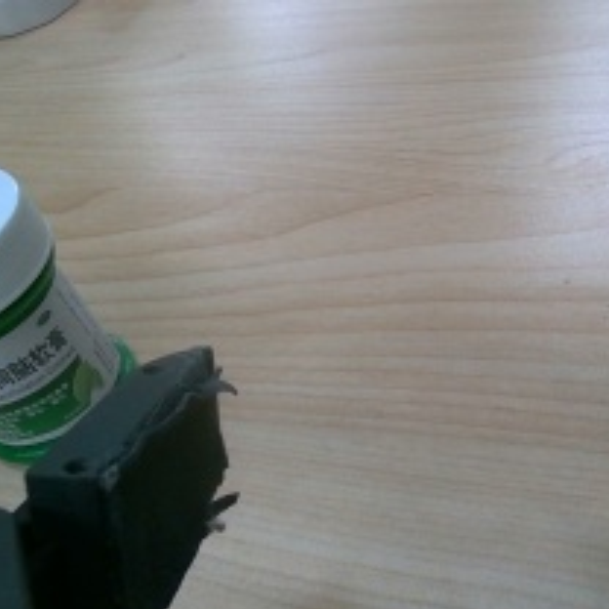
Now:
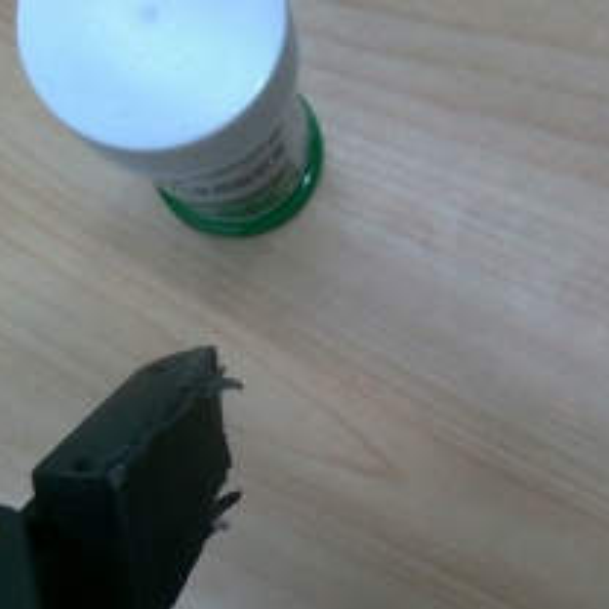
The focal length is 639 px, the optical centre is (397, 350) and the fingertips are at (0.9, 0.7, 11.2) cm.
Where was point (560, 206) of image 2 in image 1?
[358, 355]
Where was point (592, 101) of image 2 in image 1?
[367, 278]
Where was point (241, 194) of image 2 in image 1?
[28, 388]
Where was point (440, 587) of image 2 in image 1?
out of view
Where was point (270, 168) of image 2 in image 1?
[53, 357]
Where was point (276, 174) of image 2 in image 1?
[65, 367]
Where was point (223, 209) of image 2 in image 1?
[19, 414]
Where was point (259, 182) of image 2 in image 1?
[44, 373]
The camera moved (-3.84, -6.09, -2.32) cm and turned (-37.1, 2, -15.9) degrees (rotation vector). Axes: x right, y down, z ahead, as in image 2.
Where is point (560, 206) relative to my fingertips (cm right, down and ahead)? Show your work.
Match in image 1: (358, 355)
Lens distortion: small
Without the rotation = (358, 355) rotated by (37.1, -2, 15.9) degrees = (392, -139)
Disparity in y = -139 - 206 = -345 px
Pixels from centre = -139 - 350 = -489 px
Depth = (focal length * move down - pixels from centre * move ahead) / disparity = (639 * (-6.09) - (-489) * (-2.32)) / (-345) = (-3891.51 - 1134.48) / (-345) = -5025.99 / (-345) = 14.6 cm
Right of the camera = (x - centre x) * depth / focal length = (560 - 397) * 14.6 / 639 = 3.7 cm
Down from the camera = (y - centre y) * depth / focal length = (206 - 350) * 14.6 / 639 = -3.3 cm
Offset = (right, down, depth) - fingertips = (3.7, -3.3, 14.6) - (0.9, 0.7, 11.2) = (2.8, -4.0, 3.4) cm
Between the fingers? no
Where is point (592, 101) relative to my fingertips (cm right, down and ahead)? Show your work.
Match in image 1: (367, 278)
Lens distortion: small
Without the rotation = (367, 278) rotated by (37.1, -2, 15.9) degrees = (431, -263)
Disparity in y = -263 - 101 = -364 px
Pixels from centre = -263 - 350 = -613 px
Depth = (focal length * move down - pixels from centre * move ahead) / disparity = (639 * (-6.09) - (-613) * (-2.32)) / (-364) = (-3891.51 - 1422.16) / (-364) = -5313.67 / (-364) = 14.6 cm
Right of the camera = (x - centre x) * depth / focal length = (592 - 397) * 14.6 / 639 = 4.5 cm
Down from the camera = (y - centre y) * depth / focal length = (101 - 350) * 14.6 / 639 = -5.7 cm
Offset = (right, down, depth) - fingertips = (4.5, -5.7, 14.6) - (0.9, 0.7, 11.2) = (3.6, -6.4, 3.4) cm
Between the fingers? no
